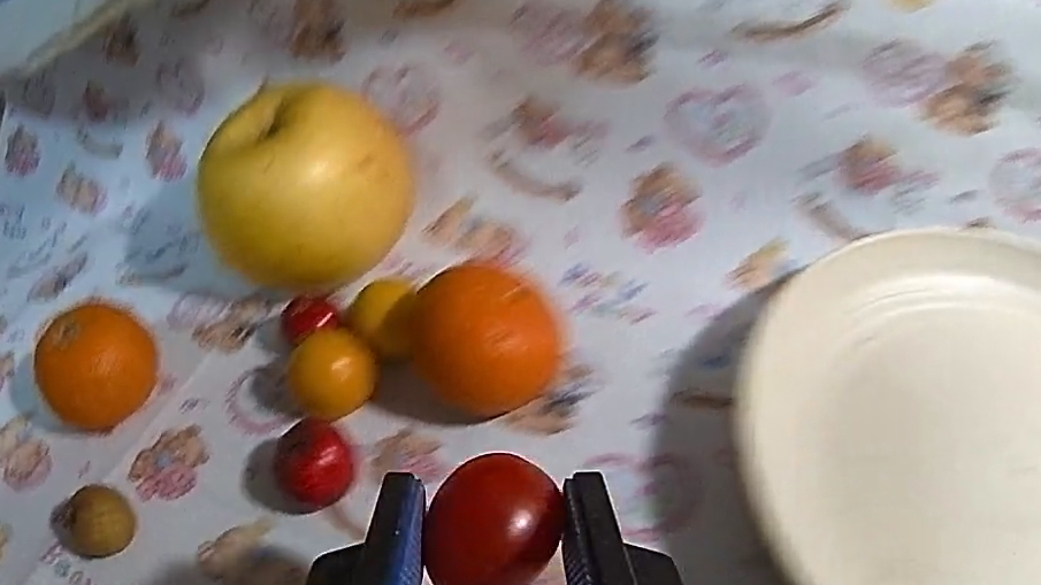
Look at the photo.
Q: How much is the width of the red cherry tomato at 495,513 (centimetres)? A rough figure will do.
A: 3 cm
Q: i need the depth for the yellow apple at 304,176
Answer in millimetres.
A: 238 mm
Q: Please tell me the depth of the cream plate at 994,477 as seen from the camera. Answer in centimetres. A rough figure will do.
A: 17 cm
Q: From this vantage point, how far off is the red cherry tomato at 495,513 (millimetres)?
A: 113 mm
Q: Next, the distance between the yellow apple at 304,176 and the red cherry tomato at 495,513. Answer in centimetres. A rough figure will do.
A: 16 cm
